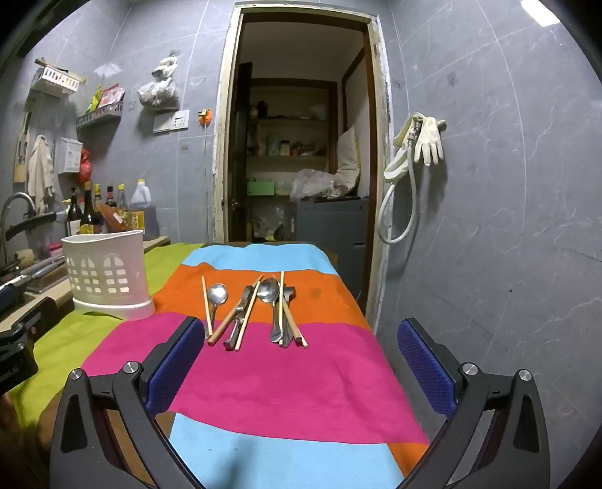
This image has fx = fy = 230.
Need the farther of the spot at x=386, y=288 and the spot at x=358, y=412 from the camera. The spot at x=386, y=288
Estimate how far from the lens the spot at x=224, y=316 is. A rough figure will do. 32 cm
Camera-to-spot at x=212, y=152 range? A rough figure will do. 84 cm
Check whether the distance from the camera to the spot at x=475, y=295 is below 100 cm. Yes
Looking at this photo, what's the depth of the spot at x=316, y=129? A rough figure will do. 207 cm
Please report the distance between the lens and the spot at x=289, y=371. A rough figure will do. 21 cm
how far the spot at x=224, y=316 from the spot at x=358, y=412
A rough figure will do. 23 cm
